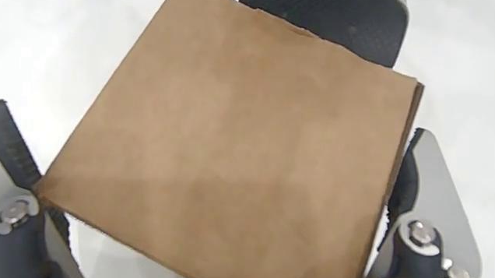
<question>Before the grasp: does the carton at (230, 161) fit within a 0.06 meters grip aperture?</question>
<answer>no</answer>
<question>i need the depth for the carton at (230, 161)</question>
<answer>approx. 94 millimeters</answer>
